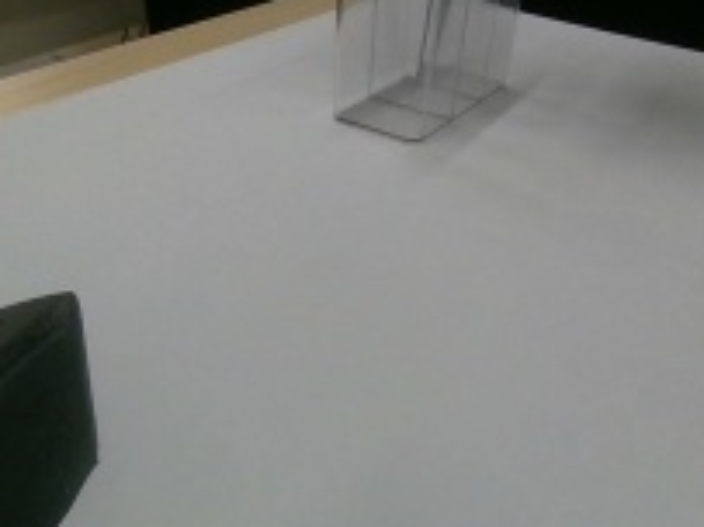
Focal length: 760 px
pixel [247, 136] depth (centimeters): 41.7
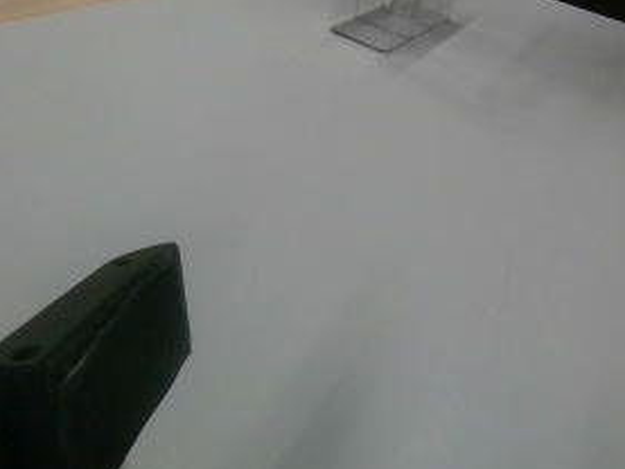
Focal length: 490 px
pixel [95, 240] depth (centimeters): 22.3
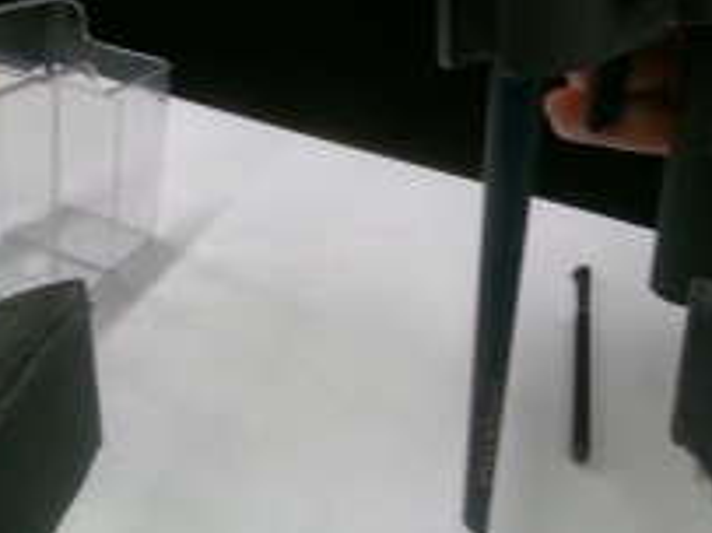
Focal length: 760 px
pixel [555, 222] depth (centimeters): 46.9
